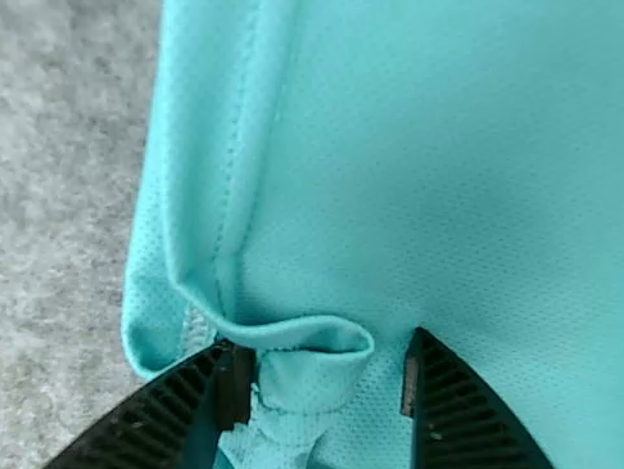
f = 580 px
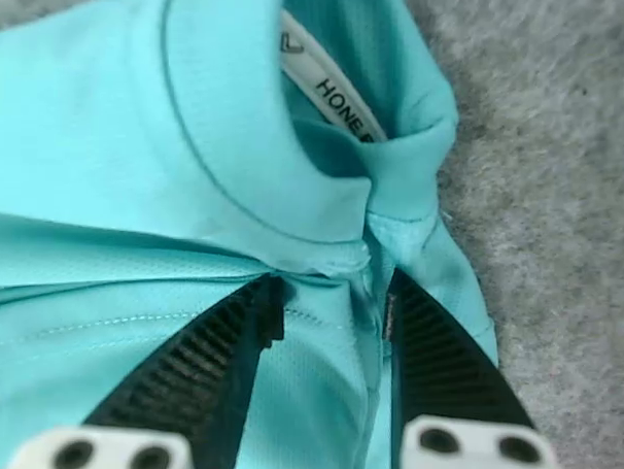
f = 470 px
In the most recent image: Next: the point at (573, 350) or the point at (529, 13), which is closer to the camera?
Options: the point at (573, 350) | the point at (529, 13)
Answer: the point at (529, 13)
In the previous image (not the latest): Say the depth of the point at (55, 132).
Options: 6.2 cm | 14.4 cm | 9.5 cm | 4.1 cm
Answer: 9.5 cm
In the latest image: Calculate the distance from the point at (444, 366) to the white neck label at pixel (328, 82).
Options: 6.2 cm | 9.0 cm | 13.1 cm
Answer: 6.2 cm
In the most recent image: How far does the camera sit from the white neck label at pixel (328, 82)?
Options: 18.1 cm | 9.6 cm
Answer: 9.6 cm
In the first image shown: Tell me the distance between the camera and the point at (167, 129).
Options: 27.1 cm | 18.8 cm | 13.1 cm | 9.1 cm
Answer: 9.1 cm
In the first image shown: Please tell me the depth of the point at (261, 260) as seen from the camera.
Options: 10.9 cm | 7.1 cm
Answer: 10.9 cm
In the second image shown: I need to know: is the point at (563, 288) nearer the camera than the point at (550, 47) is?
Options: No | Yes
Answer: No
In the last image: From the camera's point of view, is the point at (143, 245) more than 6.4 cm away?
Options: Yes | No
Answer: Yes
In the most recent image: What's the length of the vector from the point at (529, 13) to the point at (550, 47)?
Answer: 0.9 cm
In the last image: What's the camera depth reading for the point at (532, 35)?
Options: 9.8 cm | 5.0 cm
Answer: 9.8 cm
